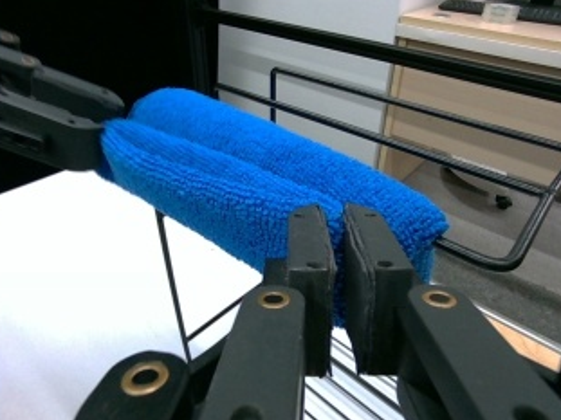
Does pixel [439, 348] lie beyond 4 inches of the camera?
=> Nope
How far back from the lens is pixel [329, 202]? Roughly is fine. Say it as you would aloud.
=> Four inches
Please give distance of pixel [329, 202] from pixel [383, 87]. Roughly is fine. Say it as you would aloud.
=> Fifty-five inches
